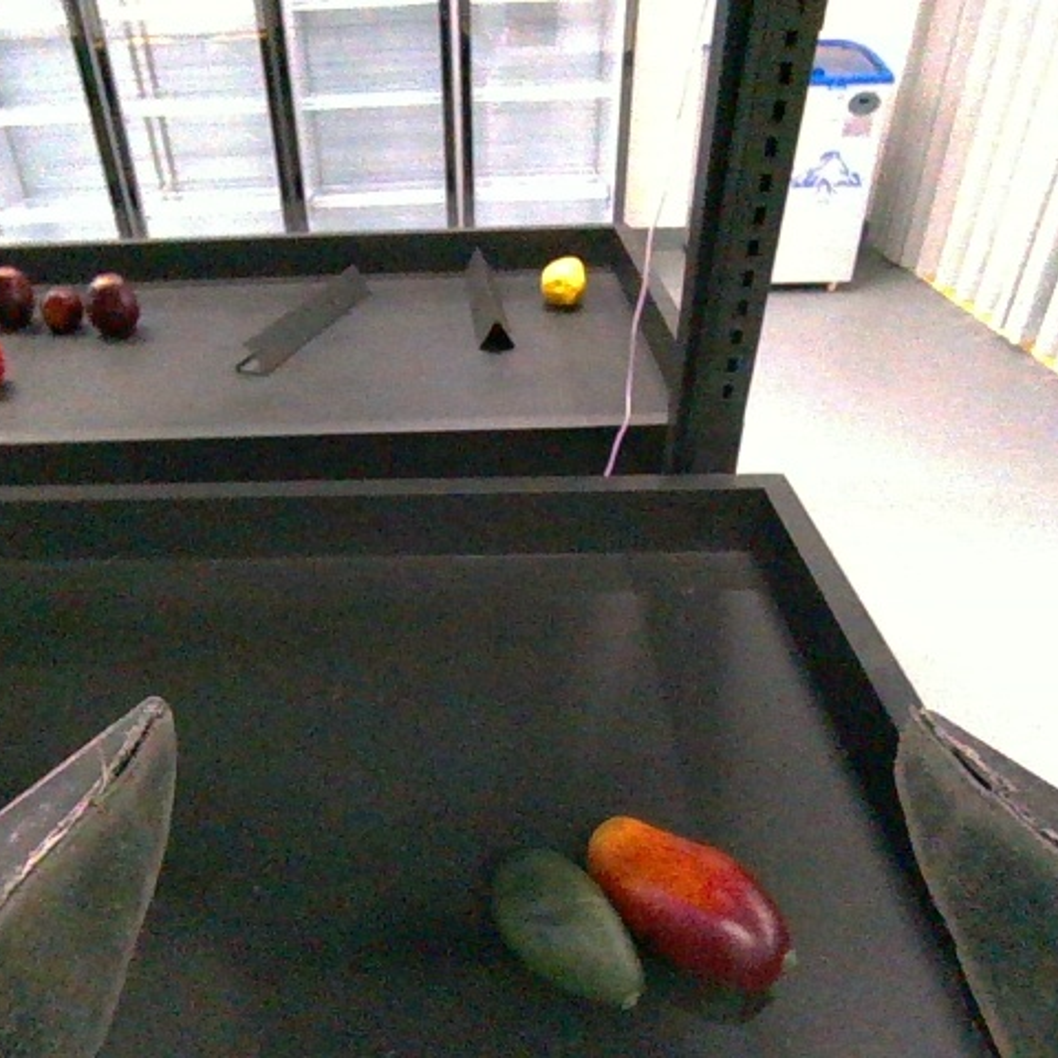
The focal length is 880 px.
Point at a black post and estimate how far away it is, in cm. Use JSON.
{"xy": [763, 38], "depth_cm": 60.8}
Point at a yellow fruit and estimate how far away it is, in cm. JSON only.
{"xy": [563, 276], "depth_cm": 123.5}
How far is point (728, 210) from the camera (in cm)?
67.4
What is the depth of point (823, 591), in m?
0.65
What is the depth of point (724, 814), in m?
0.56
